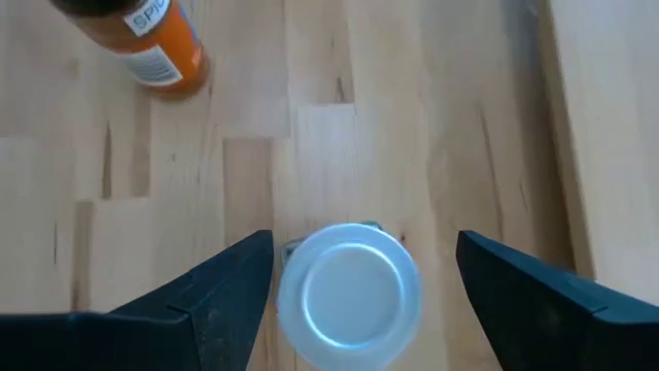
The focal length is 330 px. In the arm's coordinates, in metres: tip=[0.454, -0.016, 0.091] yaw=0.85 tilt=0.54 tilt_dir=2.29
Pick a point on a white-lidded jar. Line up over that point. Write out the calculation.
White-lidded jar: at (348, 295)
Spot straight below the gripper: (367, 244)
Error right in the image ~ -0.007 m
Error up in the image ~ -0.014 m
Image right, in the arm's axes = (cos(yaw), sin(yaw)) = (cos(0.85), sin(0.85)) = (0.660, 0.751)
Image up, in the arm's axes = (-sin(yaw), cos(yaw)) = (-0.751, 0.660)
Move = error right * image right + error up * image up = -0.007 * (0.660, 0.751) + (-0.014) * (-0.751, 0.660) = (0.006, -0.014) m
New position = tip + move = (0.454, -0.016) + (0.006, -0.014) = (0.460, -0.030) m
Distance to move = sqrt(0.006**2 + (-0.014)**2) = 0.015 m
Already lined up (within 0.02 m)? 0.015 < 0.02, so yes
